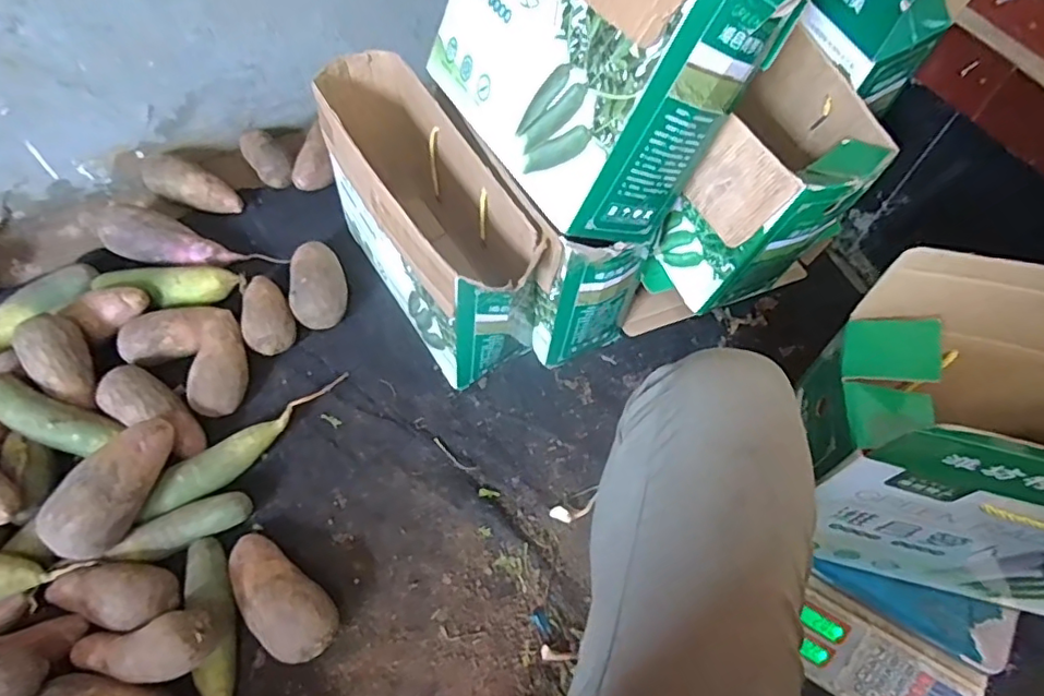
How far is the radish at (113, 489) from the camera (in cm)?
73.0
